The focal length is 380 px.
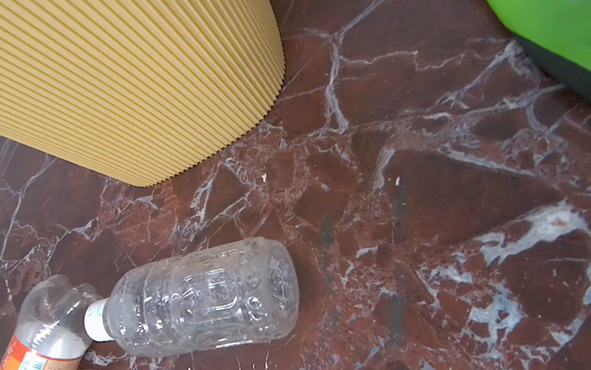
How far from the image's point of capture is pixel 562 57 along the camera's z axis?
234mm

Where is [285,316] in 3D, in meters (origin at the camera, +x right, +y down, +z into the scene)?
(-0.007, 0.076, 0.225)

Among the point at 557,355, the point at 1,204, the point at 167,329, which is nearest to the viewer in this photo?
the point at 557,355

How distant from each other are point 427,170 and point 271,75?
13.8 centimetres

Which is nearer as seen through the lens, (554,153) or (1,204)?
(554,153)

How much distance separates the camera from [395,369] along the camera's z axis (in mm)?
224

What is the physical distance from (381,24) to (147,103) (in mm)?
184

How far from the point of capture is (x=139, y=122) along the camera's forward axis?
265mm

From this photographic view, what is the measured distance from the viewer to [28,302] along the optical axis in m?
0.275

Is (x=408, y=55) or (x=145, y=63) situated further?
(x=408, y=55)

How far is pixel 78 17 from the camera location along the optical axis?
0.610ft

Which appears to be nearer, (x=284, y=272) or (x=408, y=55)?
(x=284, y=272)

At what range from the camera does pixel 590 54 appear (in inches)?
8.91

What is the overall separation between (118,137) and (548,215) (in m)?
0.280

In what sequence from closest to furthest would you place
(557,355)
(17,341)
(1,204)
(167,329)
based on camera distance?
(557,355), (167,329), (17,341), (1,204)

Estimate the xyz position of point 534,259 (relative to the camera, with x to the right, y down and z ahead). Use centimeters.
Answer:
(13.0, 3.9, 21.8)

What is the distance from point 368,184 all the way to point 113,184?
0.258 metres

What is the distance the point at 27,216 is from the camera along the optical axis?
1.348ft

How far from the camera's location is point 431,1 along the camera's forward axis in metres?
0.297

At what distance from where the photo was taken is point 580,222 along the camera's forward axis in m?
0.217

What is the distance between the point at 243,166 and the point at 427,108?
14.3cm

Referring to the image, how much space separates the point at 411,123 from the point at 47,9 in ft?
0.728

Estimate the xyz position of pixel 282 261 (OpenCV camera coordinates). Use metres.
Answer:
(-0.010, 0.047, 0.240)
